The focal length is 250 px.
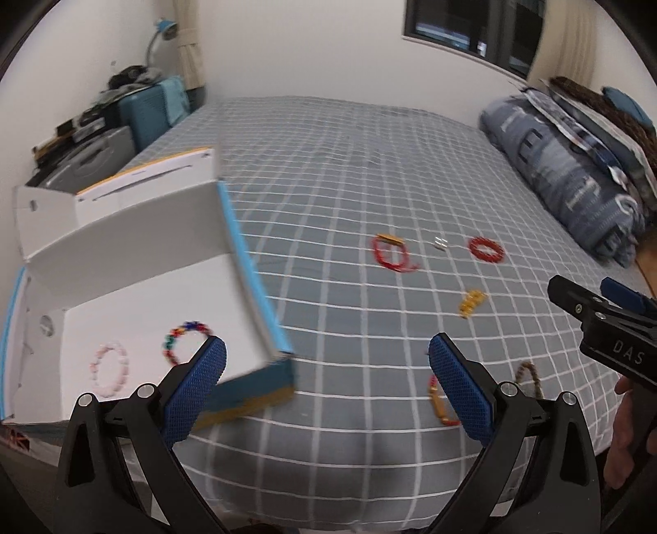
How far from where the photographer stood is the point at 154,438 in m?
0.043

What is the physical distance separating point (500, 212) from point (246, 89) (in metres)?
1.223

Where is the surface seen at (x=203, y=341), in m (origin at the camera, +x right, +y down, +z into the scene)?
(-0.140, 0.081, 0.255)

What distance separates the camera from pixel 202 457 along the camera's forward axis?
0.172 metres

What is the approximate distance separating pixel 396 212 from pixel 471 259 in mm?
171

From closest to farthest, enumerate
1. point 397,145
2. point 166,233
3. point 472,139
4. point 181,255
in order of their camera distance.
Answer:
point 166,233
point 181,255
point 397,145
point 472,139

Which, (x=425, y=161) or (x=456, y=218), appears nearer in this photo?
(x=456, y=218)

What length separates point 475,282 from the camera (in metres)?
0.346

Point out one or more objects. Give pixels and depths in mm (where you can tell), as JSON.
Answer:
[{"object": "colorful bracelet", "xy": [185, 342]}, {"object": "pink bracelet", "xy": [110, 369]}, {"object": "white box", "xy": [136, 255], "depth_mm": 270}]

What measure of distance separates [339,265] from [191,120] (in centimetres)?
103.2

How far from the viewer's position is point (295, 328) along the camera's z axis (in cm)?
28.4

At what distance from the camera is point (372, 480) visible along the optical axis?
16.8 cm

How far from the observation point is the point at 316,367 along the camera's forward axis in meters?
0.254

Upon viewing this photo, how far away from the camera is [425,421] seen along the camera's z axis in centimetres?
20.9

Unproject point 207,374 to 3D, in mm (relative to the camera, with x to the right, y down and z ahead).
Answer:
(-48, 43, 88)

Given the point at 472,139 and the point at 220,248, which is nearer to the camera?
the point at 220,248

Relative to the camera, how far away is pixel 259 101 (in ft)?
3.135

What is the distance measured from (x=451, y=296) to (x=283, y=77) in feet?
3.924
